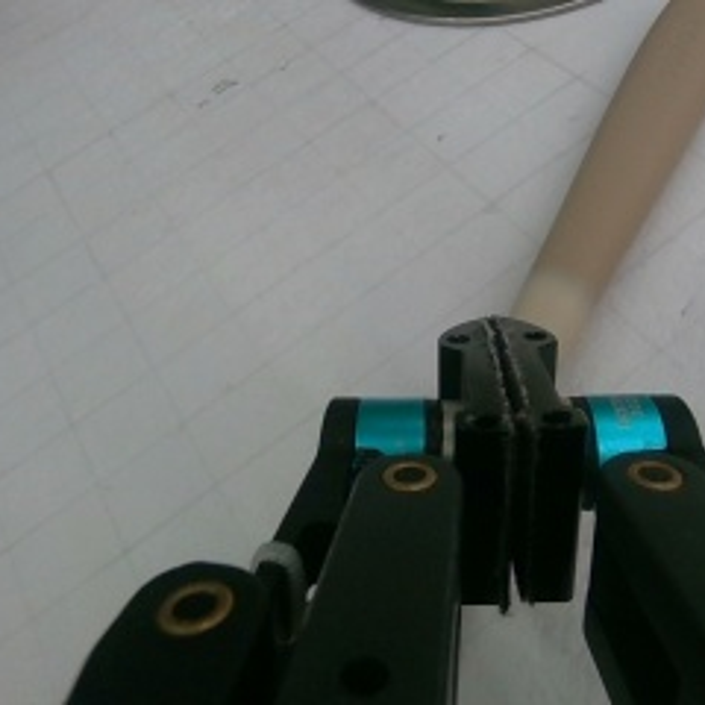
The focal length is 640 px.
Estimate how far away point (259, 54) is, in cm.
21.7
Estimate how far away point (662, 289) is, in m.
0.146
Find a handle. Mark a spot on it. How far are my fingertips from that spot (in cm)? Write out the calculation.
Where the fingertips would meet: pixel (475, 400), depth ≈ 11.2 cm
Handle: pixel (627, 192), depth ≈ 14.8 cm
Forward = object depth - fingertip depth = 14.8 - 11.2 = 3.6 cm
Right of the fingertips ≈ 3.8 cm
Down from the fingertips ≈ -4.6 cm
Straight-line distance = sqrt(forward^2 + right^2 + down^2) = sqrt(3.6^2 + 3.8^2 + (-4.6)^2) = 7.0 cm
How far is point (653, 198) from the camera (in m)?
0.152
